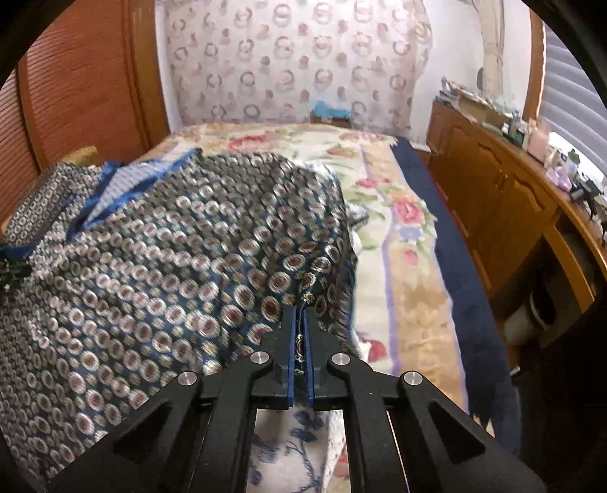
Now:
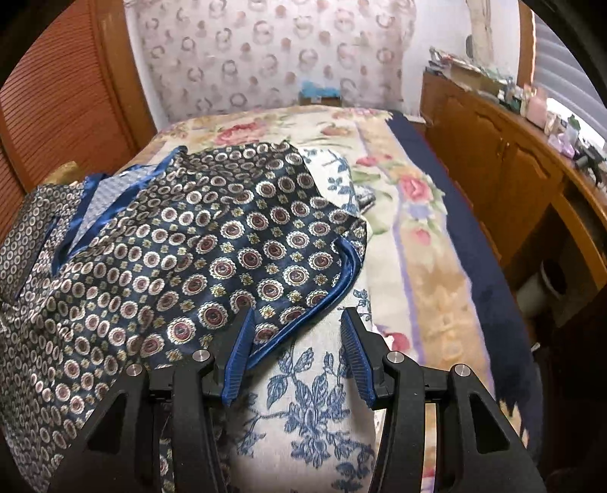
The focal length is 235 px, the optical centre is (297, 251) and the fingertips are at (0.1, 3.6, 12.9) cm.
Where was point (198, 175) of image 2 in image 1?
[210, 173]
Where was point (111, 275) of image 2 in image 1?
[126, 245]
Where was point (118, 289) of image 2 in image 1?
[131, 257]
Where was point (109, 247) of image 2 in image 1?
[126, 222]
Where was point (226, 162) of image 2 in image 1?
[236, 166]
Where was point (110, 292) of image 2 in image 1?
[124, 258]
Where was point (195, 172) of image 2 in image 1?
[208, 171]
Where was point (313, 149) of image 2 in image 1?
[311, 163]
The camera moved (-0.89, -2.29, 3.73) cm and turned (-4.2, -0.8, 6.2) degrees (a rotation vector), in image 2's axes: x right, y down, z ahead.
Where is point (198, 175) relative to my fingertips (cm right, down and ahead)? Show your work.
Match in image 1: (210, 173)
Lens distortion: too large to triangulate
Estimated depth ~ 23.0 cm
Right of the camera ~ -10.8 cm
Down from the camera ~ -8.3 cm
From the fingertips = (right, down, depth) - fingertips = (-10.8, -8.3, 23.0) - (0.1, 3.6, 12.9) = (-10.9, -11.9, 10.1) cm
Between the fingers? no
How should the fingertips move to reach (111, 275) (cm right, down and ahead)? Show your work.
Match in image 1: (126, 245)
Lens distortion: too large to triangulate
Estimated depth ~ 15.7 cm
Right of the camera ~ -16.3 cm
Down from the camera ~ 2.2 cm
From the fingertips = (right, down, depth) - fingertips = (-16.3, 2.2, 15.7) - (0.1, 3.6, 12.9) = (-16.4, -1.4, 2.8) cm
Between the fingers? no
